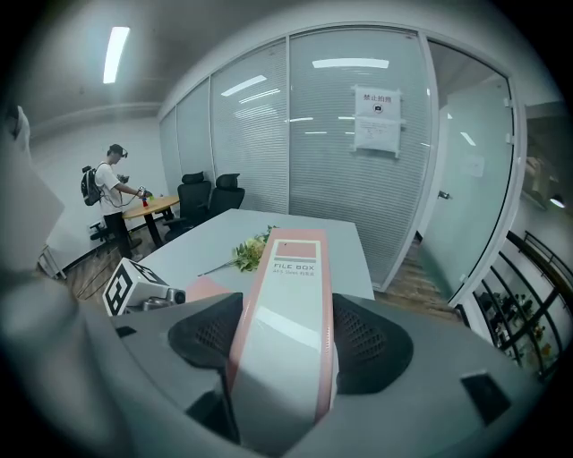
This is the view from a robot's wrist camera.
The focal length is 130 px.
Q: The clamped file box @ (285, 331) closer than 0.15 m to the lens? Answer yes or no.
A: yes
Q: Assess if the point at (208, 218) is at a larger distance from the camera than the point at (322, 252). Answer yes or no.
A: yes
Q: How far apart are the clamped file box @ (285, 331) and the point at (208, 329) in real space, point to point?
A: approximately 0.04 m
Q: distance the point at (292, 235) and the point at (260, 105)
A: approximately 1.48 m
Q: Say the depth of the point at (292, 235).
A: approximately 0.12 m
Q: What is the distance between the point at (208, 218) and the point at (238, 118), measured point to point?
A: approximately 1.15 m
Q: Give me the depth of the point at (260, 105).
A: approximately 1.00 m
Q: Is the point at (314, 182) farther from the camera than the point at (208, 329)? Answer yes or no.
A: yes
